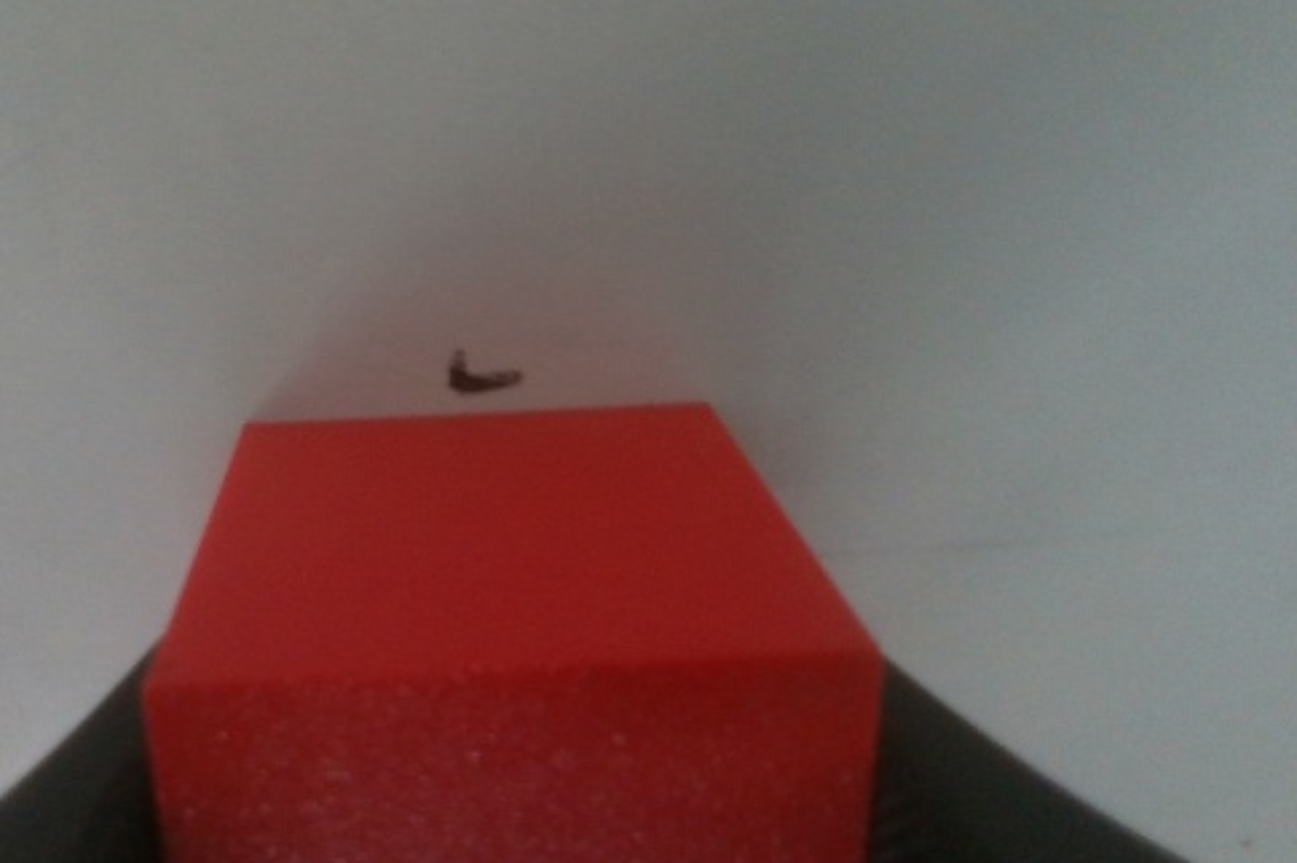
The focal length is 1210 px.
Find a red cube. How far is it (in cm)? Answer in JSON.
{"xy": [515, 679], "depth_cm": 8.2}
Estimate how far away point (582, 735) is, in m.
0.084
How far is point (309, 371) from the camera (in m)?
0.115
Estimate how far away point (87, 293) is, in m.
0.110
